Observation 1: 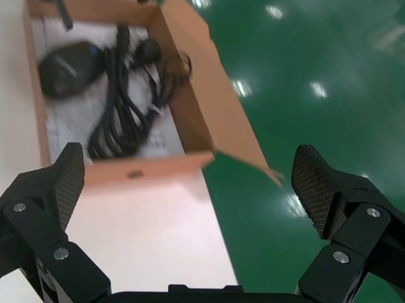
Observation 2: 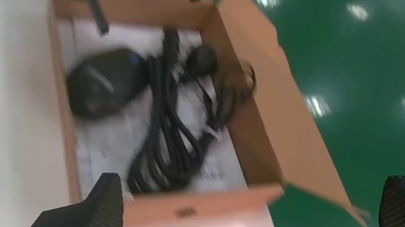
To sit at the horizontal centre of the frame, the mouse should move right.
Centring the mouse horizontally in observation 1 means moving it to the right.
